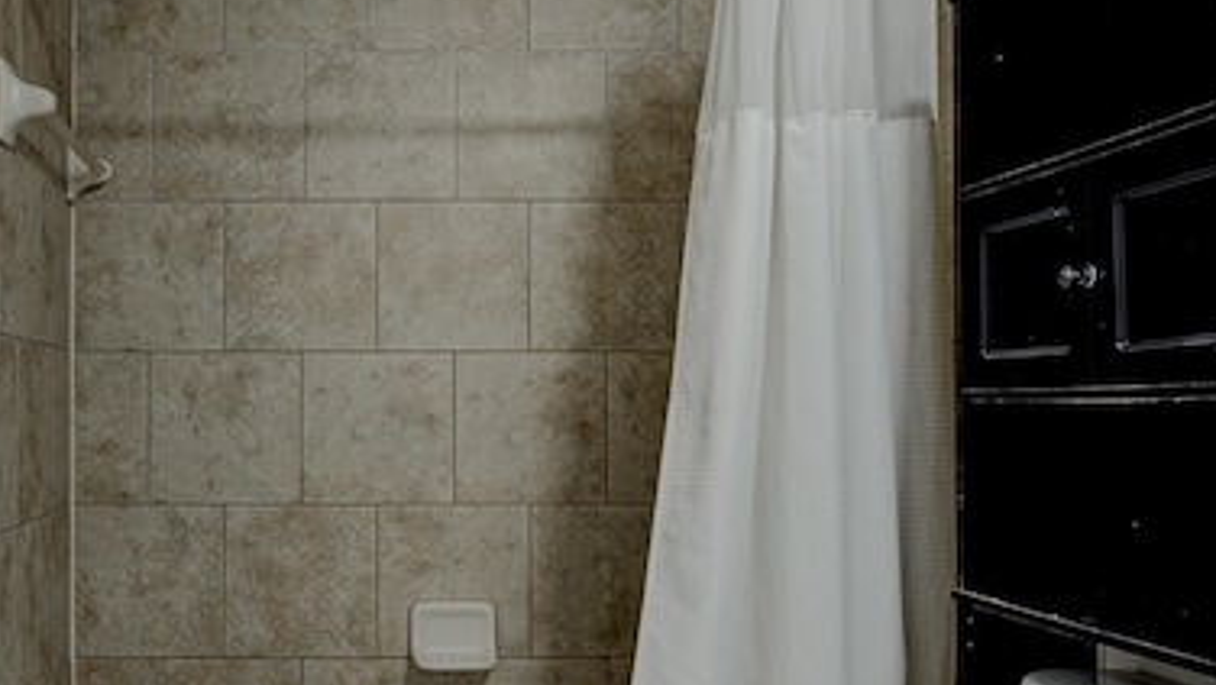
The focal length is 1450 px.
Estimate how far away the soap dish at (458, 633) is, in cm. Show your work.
Edges: (408, 638), (497, 638)
Actual span ≈ 17.8 cm
Span in the image = 497 − 408 = 89 px
Distance = focal length × actual span ÷ span in the image = 1450 × 17.8 ÷ 89 = 290.0 cm
